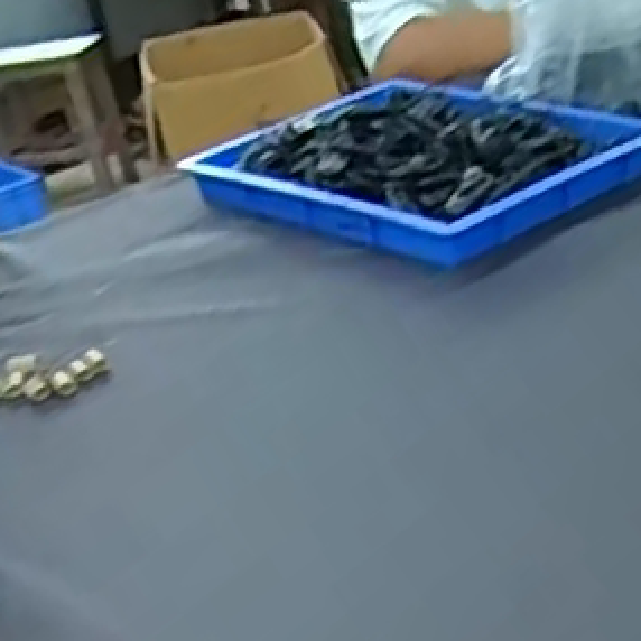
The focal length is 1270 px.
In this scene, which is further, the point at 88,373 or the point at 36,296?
the point at 36,296

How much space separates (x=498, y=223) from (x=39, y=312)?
35.0 cm

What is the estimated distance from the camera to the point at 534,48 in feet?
3.803

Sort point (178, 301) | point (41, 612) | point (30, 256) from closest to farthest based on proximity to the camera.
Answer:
point (41, 612)
point (178, 301)
point (30, 256)

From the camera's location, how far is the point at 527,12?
45.53 inches

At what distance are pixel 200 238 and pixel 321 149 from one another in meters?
0.133

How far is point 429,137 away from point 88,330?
34.5cm

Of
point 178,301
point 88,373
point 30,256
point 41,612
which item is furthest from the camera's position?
point 30,256

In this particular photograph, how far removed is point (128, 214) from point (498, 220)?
36.6 cm

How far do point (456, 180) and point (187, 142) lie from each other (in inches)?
68.48

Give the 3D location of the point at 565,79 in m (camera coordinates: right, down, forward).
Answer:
(0.218, -0.214, 1.123)

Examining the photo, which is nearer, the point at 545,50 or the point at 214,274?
the point at 214,274

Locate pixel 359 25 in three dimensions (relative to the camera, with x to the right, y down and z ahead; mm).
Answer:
(45, -340, 1462)

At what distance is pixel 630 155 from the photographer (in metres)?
1.052

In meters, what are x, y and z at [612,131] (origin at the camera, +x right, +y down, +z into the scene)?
(0.246, -0.159, 1.059)

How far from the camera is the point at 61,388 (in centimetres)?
84.2

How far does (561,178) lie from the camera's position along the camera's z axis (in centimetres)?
101.6

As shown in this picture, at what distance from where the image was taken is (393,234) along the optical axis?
96.3 centimetres

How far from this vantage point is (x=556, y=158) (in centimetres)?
102.5

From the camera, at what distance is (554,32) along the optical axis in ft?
3.746

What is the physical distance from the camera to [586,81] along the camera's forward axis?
44.39 inches

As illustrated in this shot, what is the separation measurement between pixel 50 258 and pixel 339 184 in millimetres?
256

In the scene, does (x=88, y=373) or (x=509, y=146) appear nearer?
(x=88, y=373)
